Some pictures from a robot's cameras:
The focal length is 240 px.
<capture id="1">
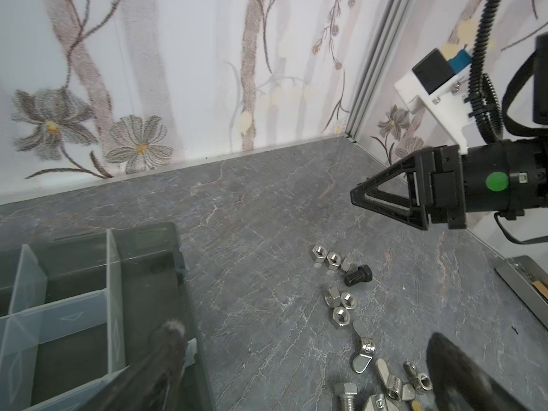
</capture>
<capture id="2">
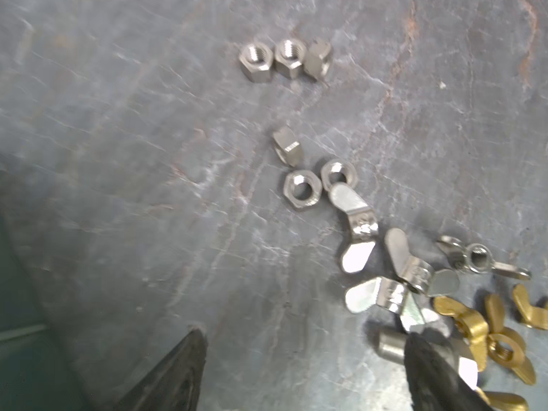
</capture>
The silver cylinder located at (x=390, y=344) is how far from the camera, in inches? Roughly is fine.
roughly 5 inches
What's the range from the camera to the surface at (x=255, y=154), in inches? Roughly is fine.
roughly 7 inches
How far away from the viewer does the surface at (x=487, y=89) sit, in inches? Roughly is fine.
roughly 7 inches
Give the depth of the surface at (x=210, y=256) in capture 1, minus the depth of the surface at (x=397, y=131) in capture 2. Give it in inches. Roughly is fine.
7 inches
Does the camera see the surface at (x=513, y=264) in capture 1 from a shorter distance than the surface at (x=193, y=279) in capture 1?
no
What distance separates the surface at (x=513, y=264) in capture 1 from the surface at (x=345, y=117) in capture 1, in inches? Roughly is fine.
roughly 22 inches
